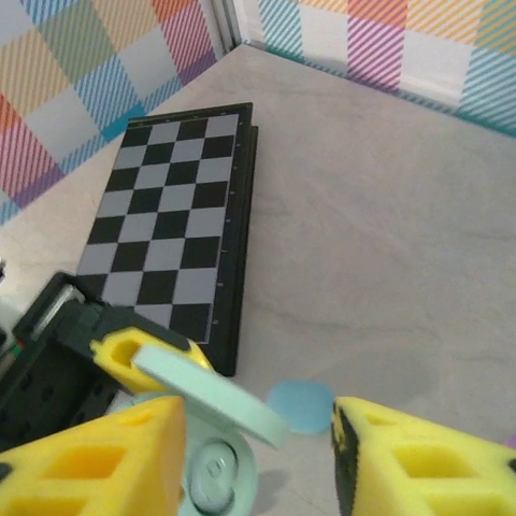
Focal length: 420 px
- claw tip to the blue case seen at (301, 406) distance (inches): 10.7
- the raised lid lateral offset from jaws (inches; positive means right): -0.5
- the raised lid distance along gripper axis (inches): 1.2
